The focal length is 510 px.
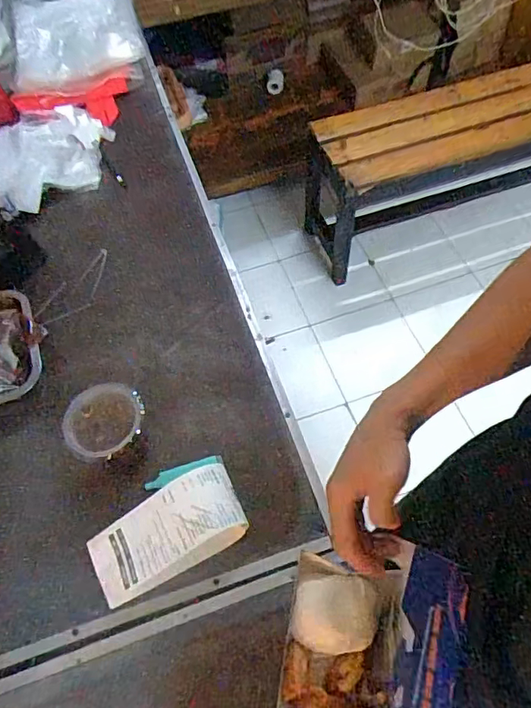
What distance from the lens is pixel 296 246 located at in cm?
185.4

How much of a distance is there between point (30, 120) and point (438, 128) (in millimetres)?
1113

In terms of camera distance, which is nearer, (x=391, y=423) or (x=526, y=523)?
(x=526, y=523)

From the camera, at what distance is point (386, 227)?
1806mm

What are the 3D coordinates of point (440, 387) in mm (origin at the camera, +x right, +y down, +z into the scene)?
(153, 29, 449)

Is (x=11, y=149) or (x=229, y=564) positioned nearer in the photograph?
(x=229, y=564)

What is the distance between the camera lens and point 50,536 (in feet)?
2.090

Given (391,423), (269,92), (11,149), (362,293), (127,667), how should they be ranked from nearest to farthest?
1. (391,423)
2. (127,667)
3. (11,149)
4. (362,293)
5. (269,92)

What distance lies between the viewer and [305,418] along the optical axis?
5.057 ft

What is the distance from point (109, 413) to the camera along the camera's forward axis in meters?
0.601

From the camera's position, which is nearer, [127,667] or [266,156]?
[127,667]

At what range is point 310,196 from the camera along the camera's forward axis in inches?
75.27

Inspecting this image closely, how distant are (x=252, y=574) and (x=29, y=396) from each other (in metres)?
0.391

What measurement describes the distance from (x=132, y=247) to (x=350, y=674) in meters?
0.696

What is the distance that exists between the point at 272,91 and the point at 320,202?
24.41 inches

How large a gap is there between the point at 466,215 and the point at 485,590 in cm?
168.2

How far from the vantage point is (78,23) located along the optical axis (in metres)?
1.135

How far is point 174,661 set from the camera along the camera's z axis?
55.9cm

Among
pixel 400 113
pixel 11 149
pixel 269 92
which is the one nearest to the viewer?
pixel 11 149

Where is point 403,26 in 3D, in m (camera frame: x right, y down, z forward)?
(0.457, -1.086, 1.656)

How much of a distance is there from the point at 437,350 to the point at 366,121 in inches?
53.84

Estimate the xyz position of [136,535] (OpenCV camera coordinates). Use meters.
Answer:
(-0.149, 0.207, 0.588)

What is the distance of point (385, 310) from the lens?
1.711 m
